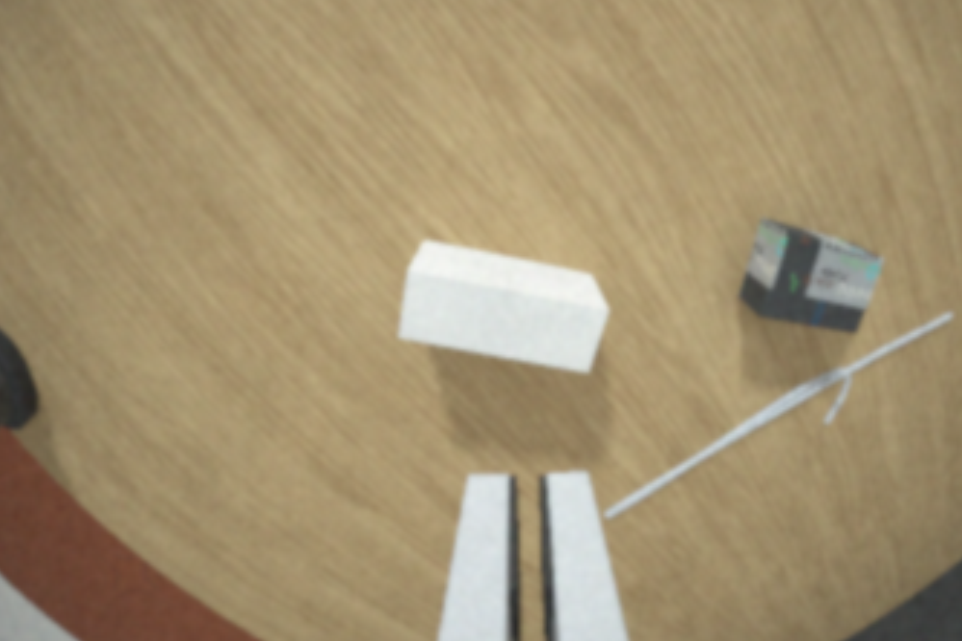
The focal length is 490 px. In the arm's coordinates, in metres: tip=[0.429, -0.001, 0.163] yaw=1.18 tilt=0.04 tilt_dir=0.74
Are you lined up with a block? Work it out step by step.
Block: pixel (501, 307)
Where the gripper would land: (516, 322)
Gap right in the image ≈ -0.006 m
Gap up in the image ≈ 0.006 m
Image right, in the arm's axes = (cos(yaw), sin(yaw)) = (cos(1.18), sin(1.18)) = (0.381, 0.925)
Image up, in the arm's axes = (-sin(yaw), cos(yaw)) = (-0.925, 0.381)
Move = gap right × image right + gap up × image up = -0.006 × (0.381, 0.925) + 0.006 × (-0.925, 0.381) = (-0.008, -0.003) m
Target = tip + move = (0.429, -0.001) + (-0.008, -0.003) = (0.421, -0.004) m
Length of the move = √((-0.008)² + (-0.003)²) = 0.009 m
Lined up (within 0.02 m)? 0.009 < 0.02, so yes
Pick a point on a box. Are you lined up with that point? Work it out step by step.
Box: pixel (810, 278)
Where the gripper would land: (516, 322)
Gap right in the image ≈ 0.142 m
Gap up in the image ≈ 0.012 m
Image right, in the arm's axes = (cos(yaw), sin(yaw)) = (cos(1.18), sin(1.18)) = (0.381, 0.925)
Image up, in the arm's axes = (-sin(yaw), cos(yaw)) = (-0.925, 0.381)
Move = gap right × image right + gap up × image up = 0.142 × (0.381, 0.925) + 0.012 × (-0.925, 0.381) = (0.043, 0.136) m
Target = tip + move = (0.429, -0.001) + (0.043, 0.136) = (0.472, 0.135) m
Length of the move = √(0.043² + 0.136²) = 0.143 m
Lined up (within 0.02 m)? 0.143 ≥ 0.02, so no
